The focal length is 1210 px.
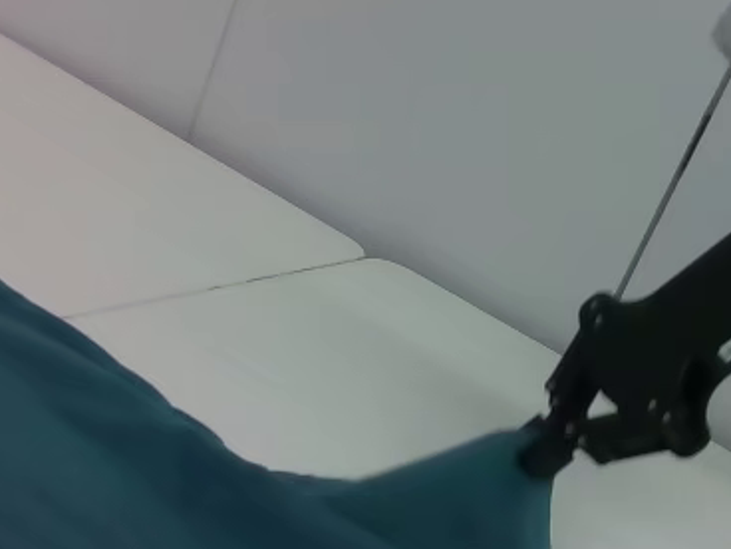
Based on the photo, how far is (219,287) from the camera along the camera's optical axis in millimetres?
761

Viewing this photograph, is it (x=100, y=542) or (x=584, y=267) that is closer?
(x=100, y=542)

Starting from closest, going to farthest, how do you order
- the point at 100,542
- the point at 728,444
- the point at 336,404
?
the point at 100,542
the point at 336,404
the point at 728,444

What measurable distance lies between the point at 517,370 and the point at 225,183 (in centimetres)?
28.9

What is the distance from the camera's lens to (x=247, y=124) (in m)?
1.01

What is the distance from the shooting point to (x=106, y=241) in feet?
2.49

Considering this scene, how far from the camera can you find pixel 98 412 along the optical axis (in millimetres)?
542

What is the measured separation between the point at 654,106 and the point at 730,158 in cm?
6.5

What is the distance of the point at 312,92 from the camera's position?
981mm

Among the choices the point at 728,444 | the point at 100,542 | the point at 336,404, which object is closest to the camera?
the point at 100,542

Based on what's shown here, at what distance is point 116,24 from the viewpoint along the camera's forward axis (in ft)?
3.49

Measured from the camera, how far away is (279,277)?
2.680 ft

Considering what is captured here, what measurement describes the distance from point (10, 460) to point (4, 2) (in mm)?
718

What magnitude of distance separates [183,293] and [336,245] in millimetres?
219

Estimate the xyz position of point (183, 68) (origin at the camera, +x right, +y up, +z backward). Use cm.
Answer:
(-15.1, 17.2, -103.7)

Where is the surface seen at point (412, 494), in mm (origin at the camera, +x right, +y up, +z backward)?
(21, -99, -540)

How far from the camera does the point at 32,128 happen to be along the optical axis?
2.978 ft

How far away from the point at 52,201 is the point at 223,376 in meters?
0.21

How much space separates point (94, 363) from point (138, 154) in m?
0.39

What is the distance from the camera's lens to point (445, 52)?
3.022ft

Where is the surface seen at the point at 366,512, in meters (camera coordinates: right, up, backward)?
(0.000, -0.105, -0.532)

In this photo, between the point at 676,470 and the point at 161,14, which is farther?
the point at 161,14

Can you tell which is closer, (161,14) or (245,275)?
(245,275)
